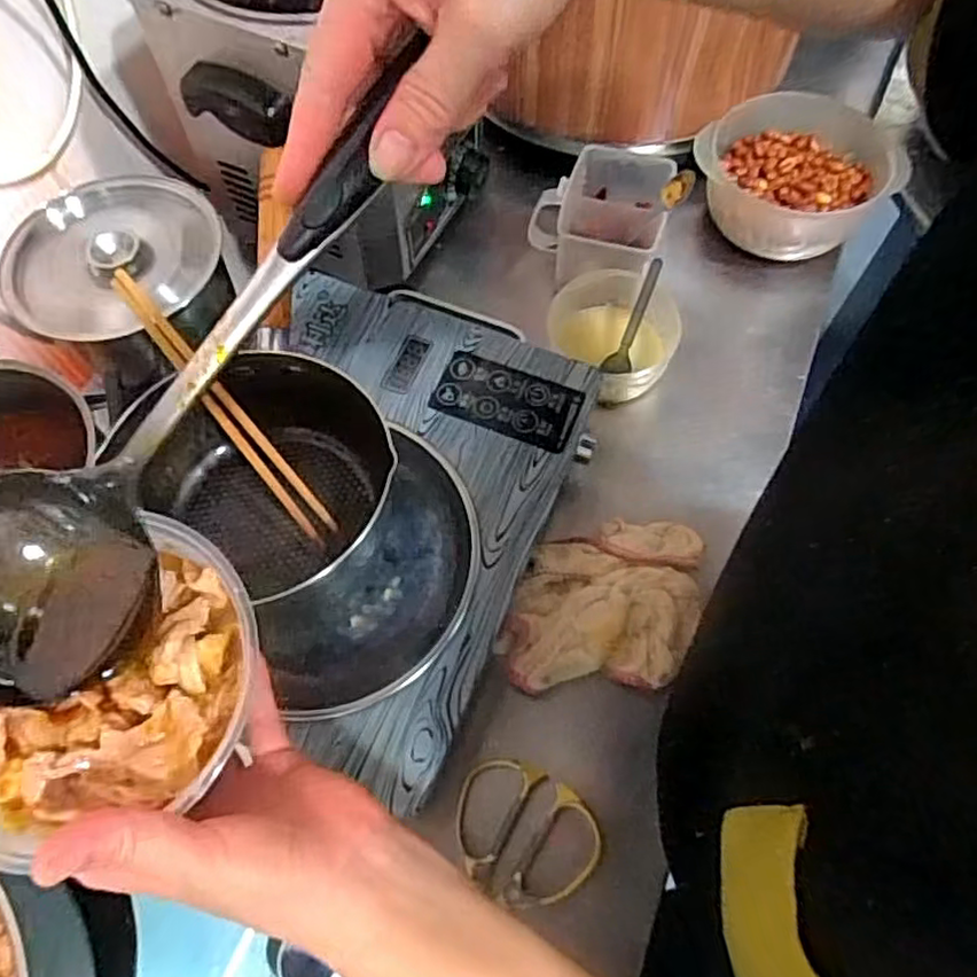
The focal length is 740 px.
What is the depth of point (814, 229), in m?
0.681
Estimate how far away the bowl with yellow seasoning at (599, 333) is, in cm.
65.4
